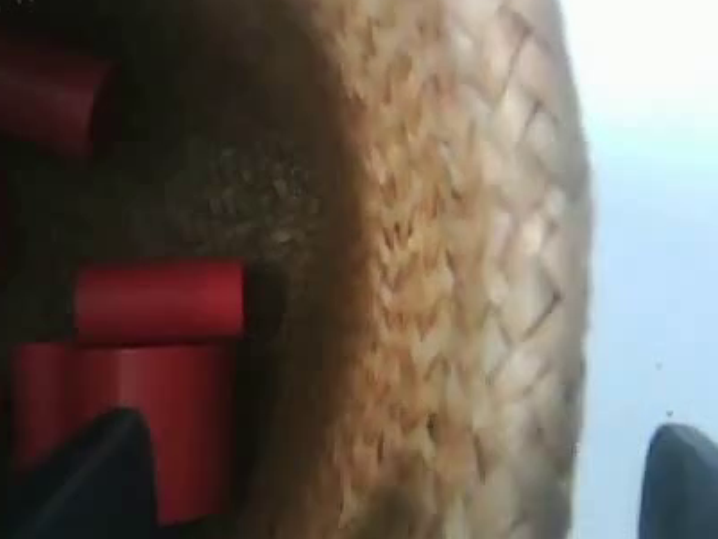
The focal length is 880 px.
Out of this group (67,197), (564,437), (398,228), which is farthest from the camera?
(67,197)

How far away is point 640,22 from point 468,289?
29.6 centimetres

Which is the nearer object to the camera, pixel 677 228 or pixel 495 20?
pixel 495 20

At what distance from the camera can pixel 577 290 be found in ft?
0.33

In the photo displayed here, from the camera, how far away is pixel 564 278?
0.327 feet

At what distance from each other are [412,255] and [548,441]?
4.3 cm

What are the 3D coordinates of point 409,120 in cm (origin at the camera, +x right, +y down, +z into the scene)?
(0.8, -2.2, 13.3)

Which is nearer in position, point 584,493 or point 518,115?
point 518,115

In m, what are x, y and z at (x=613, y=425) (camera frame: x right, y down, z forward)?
(0.103, 0.063, 0.352)

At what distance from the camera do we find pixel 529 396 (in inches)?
3.87

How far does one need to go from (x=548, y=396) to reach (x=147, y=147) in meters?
0.25

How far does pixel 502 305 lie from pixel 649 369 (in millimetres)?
275

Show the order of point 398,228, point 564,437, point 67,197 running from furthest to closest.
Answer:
point 67,197 → point 398,228 → point 564,437

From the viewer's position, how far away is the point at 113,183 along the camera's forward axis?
1.067 feet

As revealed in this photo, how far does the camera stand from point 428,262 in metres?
0.12

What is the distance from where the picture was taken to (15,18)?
0.32m

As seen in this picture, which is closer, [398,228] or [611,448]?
[398,228]

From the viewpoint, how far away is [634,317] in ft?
1.17

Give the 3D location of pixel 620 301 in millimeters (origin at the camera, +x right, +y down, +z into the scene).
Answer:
(107, 13, 356)

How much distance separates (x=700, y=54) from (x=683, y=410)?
0.490 ft

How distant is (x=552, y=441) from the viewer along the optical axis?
98 mm

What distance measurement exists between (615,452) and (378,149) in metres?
0.24

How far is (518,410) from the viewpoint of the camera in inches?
3.88
